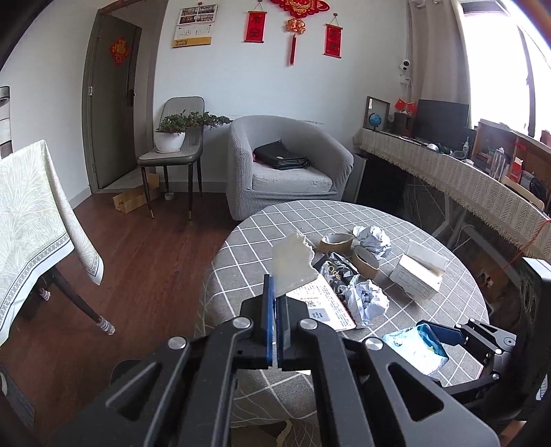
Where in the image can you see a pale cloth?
(31, 220)

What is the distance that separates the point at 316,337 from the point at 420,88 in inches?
82.61

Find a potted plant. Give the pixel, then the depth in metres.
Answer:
(172,138), 1.174 metres

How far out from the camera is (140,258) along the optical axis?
38.23 inches

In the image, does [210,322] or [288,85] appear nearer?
[210,322]

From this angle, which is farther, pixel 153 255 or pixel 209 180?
pixel 209 180

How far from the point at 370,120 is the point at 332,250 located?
1650 millimetres

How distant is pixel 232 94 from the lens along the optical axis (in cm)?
135.7

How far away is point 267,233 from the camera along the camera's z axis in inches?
13.96

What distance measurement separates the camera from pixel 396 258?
32.8cm

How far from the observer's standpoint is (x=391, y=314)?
22.3cm

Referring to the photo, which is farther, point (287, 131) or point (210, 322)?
point (287, 131)

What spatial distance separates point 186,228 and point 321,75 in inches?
59.95

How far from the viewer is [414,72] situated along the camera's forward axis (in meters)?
1.189

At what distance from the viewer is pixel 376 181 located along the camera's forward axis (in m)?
1.536

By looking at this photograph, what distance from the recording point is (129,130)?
2004mm

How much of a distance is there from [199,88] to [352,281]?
1.686 meters

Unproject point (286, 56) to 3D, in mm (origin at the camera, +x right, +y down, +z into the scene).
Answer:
(97, -1307, 1227)

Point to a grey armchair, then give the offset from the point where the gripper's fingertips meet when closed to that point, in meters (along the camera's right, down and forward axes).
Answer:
(292, 181), offset (0.103, -0.287, 1.001)

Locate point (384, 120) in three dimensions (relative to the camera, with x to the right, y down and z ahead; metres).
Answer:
(0.972, -0.942, 1.507)
